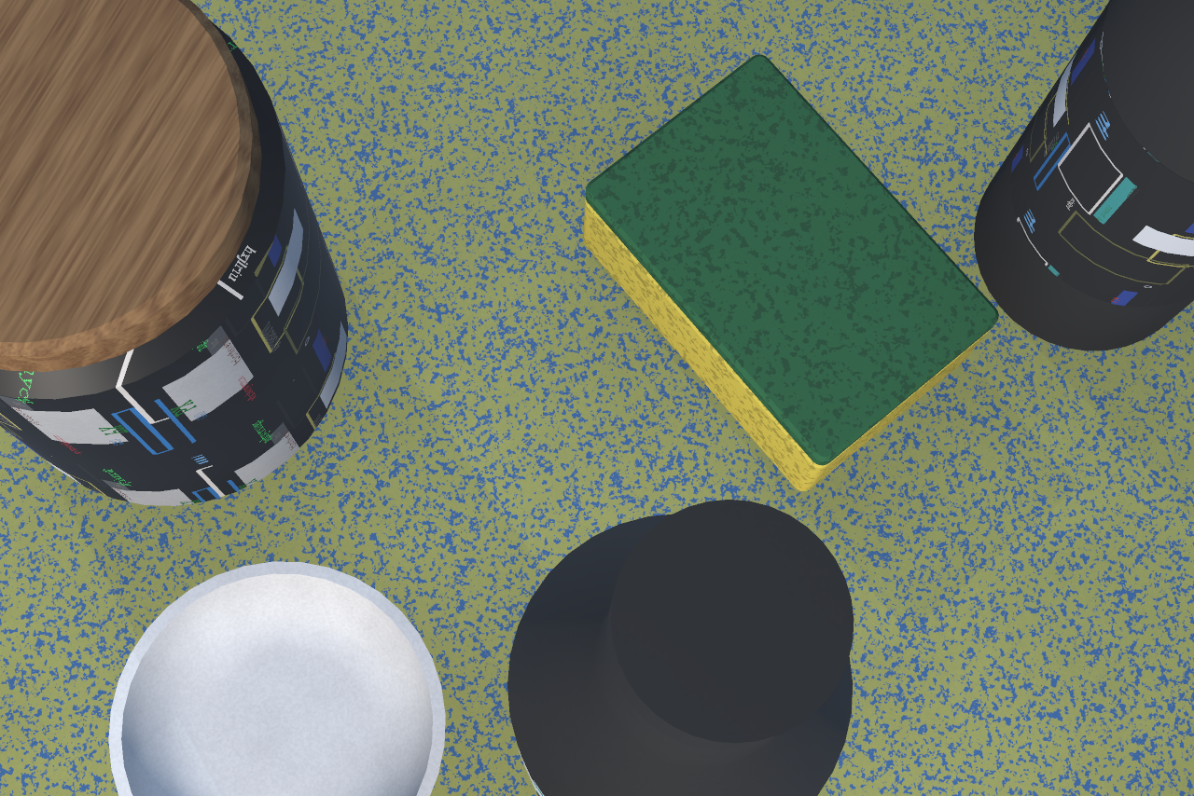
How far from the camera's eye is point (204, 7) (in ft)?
1.603

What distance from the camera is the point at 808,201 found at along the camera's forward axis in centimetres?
43.7

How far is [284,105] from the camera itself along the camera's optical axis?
48.2 centimetres

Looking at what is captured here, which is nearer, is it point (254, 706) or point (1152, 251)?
point (1152, 251)

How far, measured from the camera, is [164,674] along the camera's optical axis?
1.428 ft

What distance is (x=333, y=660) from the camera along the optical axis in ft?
1.453

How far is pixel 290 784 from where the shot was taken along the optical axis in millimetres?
436

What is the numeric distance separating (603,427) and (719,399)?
3.1 centimetres

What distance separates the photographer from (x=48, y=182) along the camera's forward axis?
0.331 metres

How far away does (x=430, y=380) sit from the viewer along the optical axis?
0.465 meters

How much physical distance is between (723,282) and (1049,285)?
0.081 m

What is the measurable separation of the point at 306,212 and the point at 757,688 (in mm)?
202

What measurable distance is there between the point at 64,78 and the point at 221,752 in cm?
17.8

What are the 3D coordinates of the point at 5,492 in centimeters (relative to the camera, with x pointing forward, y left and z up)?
(45.5, 15.0, -2.4)

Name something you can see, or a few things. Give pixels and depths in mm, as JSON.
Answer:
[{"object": "bowl", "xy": [278, 693], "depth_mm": 441}, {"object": "sponge", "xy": [783, 270], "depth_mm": 433}]

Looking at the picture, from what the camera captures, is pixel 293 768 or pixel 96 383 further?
pixel 293 768

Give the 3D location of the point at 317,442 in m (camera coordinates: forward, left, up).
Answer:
(0.460, 0.072, -0.011)

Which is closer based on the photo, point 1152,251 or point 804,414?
point 1152,251
